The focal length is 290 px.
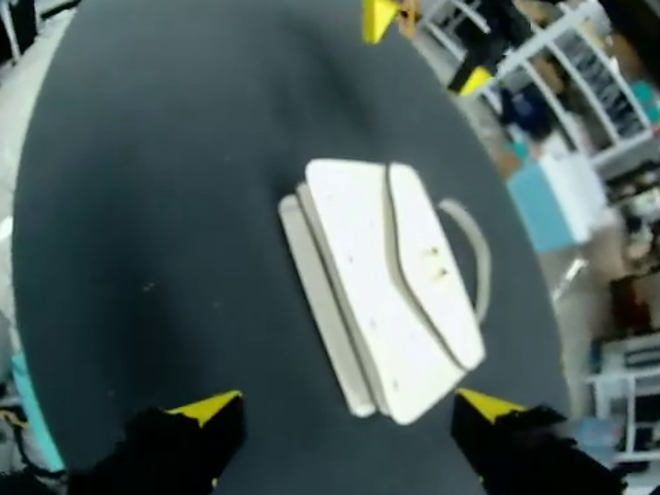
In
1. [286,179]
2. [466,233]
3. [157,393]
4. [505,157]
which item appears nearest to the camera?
[157,393]

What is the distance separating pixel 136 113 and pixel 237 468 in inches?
13.19

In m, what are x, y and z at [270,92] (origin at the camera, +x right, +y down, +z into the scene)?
(-0.071, -0.182, 0.303)

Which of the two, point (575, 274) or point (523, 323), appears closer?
point (523, 323)

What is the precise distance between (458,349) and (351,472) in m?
0.142

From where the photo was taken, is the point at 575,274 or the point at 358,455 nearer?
the point at 358,455

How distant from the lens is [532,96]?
2008mm

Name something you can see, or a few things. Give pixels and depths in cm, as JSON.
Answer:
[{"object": "bag", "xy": [388, 282], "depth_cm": 20.6}]

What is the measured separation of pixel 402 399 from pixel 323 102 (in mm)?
329

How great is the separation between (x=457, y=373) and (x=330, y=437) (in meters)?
0.118

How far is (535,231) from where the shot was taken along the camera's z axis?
56.61 inches

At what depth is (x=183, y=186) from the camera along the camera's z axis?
0.226 m

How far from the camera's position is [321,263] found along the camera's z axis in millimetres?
216

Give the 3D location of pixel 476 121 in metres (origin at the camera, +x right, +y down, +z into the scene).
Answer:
(1.249, -1.149, 2.171)

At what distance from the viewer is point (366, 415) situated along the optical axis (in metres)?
0.220

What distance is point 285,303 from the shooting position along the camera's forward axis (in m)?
0.228

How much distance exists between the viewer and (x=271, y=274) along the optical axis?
232 mm

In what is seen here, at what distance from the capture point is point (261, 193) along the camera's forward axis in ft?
0.834
